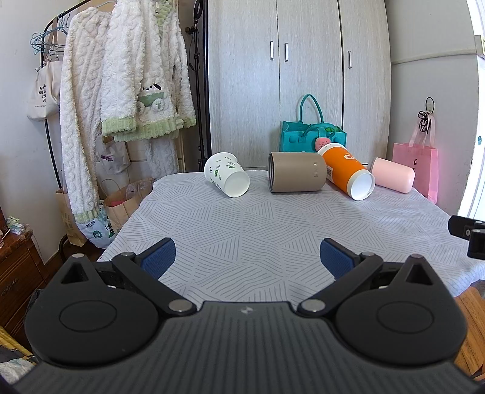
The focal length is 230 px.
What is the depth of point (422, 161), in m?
0.786
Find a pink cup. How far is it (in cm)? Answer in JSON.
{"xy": [393, 175], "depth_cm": 41.6}
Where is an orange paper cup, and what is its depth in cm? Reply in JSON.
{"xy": [348, 171], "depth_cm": 39.0}
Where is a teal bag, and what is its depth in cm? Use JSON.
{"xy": [309, 133], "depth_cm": 90.3}
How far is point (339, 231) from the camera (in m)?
0.299
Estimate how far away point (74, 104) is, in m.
0.654
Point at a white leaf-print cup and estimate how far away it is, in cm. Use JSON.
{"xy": [226, 175], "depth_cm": 39.0}
